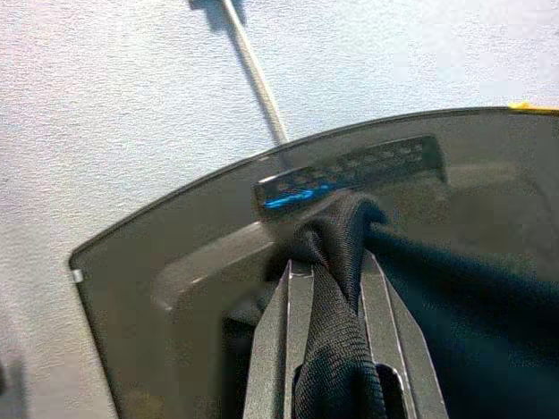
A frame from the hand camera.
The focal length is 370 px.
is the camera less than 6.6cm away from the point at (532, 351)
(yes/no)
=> no
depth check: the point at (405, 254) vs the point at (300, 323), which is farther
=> That's the point at (405, 254).
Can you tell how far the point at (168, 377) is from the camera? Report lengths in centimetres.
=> I'd say 23.9cm.
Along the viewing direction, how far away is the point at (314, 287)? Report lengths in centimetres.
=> About 8.2cm.
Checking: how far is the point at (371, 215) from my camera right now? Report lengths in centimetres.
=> Around 10.4cm.
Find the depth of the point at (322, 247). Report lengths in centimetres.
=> The depth is 9.2cm.
